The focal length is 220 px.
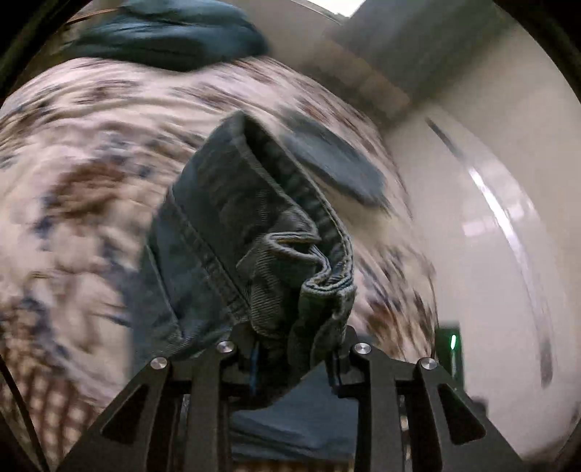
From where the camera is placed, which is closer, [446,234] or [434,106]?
[446,234]

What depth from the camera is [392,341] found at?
0.36m

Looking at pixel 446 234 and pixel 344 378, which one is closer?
pixel 344 378

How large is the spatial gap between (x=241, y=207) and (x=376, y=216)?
1.722ft

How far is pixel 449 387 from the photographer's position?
0.155 ft

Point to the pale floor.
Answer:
[508,225]

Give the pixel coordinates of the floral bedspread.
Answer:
(72, 153)

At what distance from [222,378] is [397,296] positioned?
45.8cm

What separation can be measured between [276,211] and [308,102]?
89.5 cm

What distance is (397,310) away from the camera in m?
0.41

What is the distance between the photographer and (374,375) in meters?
0.06

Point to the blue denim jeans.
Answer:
(254,232)

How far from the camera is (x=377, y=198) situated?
1.556ft

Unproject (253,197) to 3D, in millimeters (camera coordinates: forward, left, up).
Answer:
(104, 18, 24)

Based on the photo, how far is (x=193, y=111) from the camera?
1.335ft

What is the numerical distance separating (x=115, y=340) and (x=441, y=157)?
1.23 metres

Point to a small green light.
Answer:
(452, 341)

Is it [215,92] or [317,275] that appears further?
[215,92]

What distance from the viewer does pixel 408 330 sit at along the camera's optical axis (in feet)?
1.32

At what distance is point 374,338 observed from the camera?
1.132ft

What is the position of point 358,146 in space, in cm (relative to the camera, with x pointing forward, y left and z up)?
(79.3, -26.6, 39.7)
